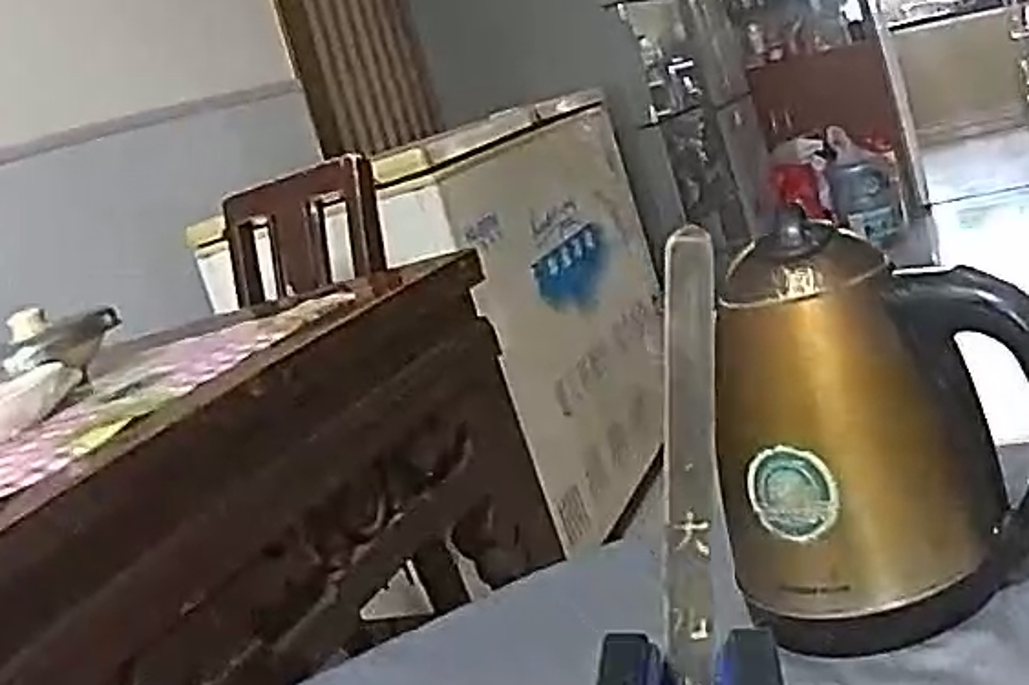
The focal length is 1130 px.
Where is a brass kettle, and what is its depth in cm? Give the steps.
Pixel: (870, 519)
Edge pixels: (896, 271), (902, 643)
Apparent size = sqrt((902 - 896)**2 + (643 - 271)**2) = 372 px
Real size ~ 19.5 cm
Distance from the camera = focal length * real size / apparent size = 1130 * 19.5 / 372 = 59.2 cm
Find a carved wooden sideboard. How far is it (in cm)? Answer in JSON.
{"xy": [59, 667], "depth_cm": 56.0}
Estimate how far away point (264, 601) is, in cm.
75.1
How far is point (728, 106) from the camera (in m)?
3.897
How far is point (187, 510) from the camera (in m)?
0.689
